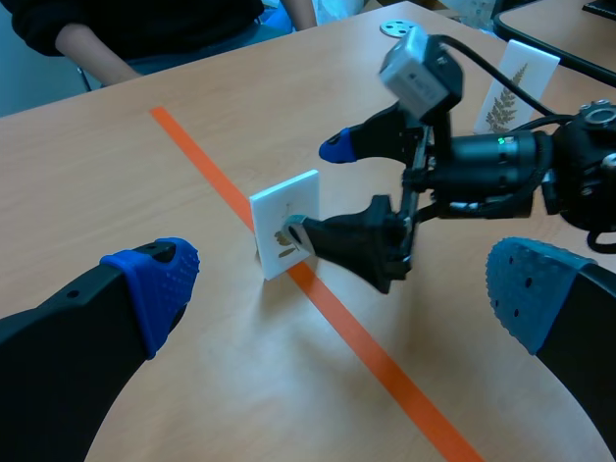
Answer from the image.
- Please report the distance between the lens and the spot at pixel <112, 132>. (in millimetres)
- ~484 millimetres
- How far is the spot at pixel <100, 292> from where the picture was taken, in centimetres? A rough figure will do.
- ~8 centimetres
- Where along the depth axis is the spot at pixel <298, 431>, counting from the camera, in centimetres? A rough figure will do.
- ~26 centimetres
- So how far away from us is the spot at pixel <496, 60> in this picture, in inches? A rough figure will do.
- ~25 inches
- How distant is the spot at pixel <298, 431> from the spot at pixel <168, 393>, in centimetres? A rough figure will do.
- ~10 centimetres
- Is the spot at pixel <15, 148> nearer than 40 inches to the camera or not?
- yes
